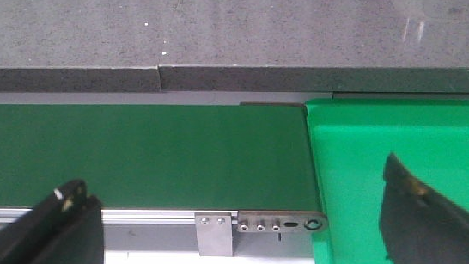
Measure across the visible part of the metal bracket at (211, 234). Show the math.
Real size ≈ 3.2 cm
Opposite edges: (197, 234), (231, 234)
Size in the image = 231 - 197 = 34 px
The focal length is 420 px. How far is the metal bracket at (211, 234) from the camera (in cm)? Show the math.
Distance = focal length · real size / size in the image = 420 · 3.2 / 34 = 39.5 cm
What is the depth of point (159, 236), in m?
0.443
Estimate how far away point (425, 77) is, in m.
0.519
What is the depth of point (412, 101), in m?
0.551
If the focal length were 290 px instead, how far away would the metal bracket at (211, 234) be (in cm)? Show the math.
Distance = focal length · real size / size in the image = 290 · 3.2 / 34 = 27.3 cm
